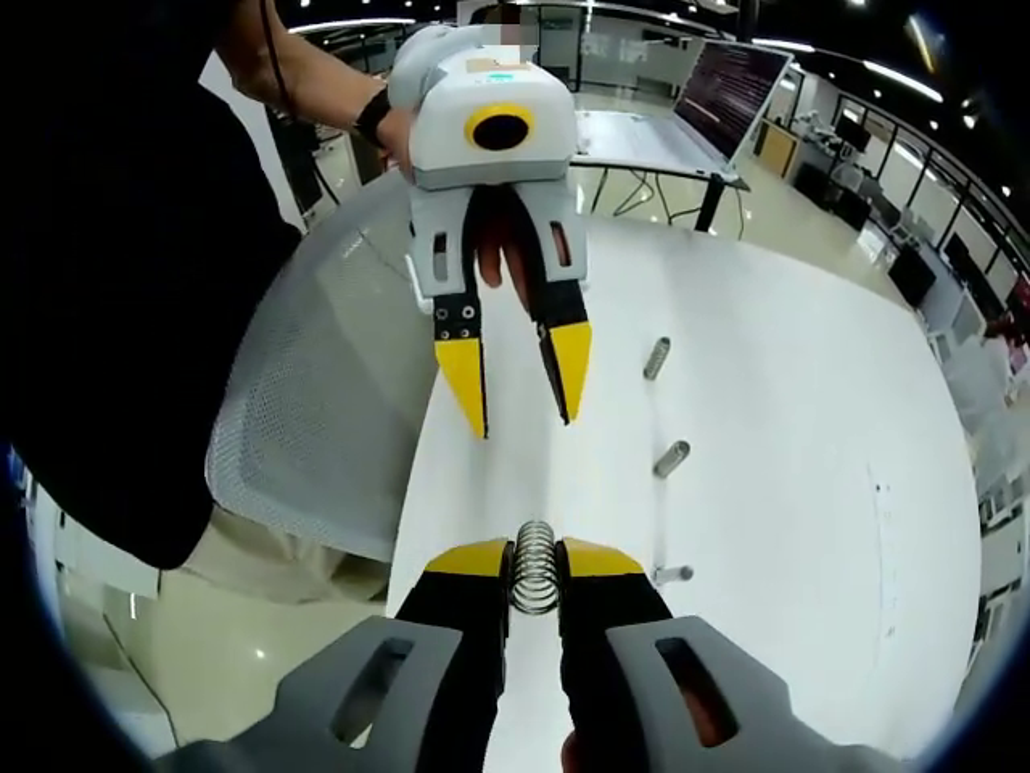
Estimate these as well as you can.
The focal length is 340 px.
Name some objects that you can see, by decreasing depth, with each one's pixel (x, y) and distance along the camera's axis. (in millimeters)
- small metal cylinder: [660, 351], 311 mm
- small metal cylinder: [678, 451], 248 mm
- gray mesh chair: [316, 430], 239 mm

